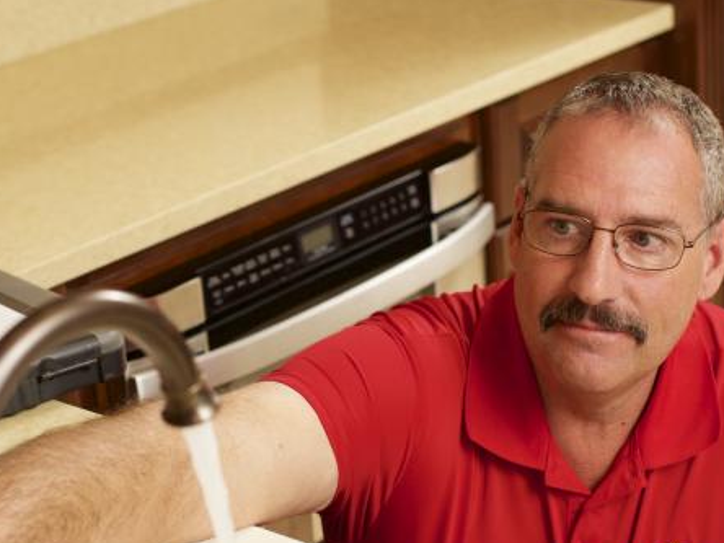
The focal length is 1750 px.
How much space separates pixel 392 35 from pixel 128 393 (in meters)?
0.77

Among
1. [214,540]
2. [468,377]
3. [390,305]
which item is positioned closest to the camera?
[214,540]

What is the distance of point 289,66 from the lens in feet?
7.86

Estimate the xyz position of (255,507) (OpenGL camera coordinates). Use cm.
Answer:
(-9, -19, -143)

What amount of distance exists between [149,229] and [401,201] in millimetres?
411

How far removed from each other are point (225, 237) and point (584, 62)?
66 centimetres

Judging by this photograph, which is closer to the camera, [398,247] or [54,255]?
[54,255]

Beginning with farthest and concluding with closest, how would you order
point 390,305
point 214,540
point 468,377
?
point 390,305
point 468,377
point 214,540

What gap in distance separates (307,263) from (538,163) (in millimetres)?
535

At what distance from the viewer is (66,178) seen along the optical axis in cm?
203

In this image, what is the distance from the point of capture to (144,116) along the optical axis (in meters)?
2.23

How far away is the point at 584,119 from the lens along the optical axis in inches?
61.8

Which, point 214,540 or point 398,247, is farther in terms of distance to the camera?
point 398,247

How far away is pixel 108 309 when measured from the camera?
84cm

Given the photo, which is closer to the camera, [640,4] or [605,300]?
[605,300]

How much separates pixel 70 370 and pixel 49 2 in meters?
1.20

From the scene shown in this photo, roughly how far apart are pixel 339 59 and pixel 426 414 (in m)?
0.90

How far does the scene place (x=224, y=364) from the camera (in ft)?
6.58

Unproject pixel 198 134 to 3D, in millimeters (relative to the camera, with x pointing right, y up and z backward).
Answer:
(-200, 167, -2141)

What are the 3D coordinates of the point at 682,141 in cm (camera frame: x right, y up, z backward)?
(28, 12, -158)

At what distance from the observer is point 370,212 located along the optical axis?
215cm

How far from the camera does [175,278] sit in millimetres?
1942

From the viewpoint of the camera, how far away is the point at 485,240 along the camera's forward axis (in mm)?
2300
